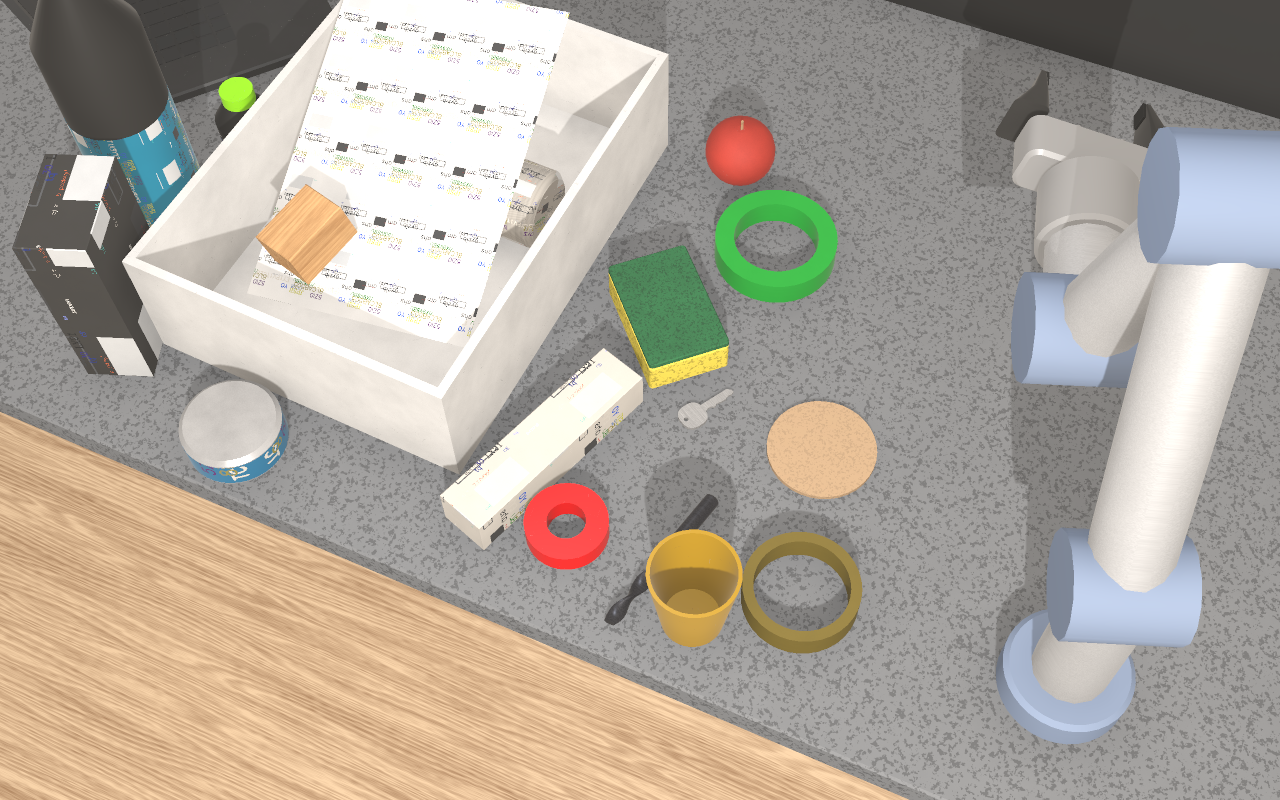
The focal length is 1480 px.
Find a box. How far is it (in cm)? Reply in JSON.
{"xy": [542, 448], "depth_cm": 119.8}
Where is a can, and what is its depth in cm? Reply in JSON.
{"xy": [233, 431], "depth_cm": 121.4}
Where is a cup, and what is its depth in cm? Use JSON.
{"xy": [693, 585], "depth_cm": 116.6}
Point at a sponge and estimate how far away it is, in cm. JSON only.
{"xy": [668, 316], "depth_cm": 126.6}
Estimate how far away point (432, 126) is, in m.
1.254
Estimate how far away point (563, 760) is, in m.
1.888
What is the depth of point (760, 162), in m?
1.350
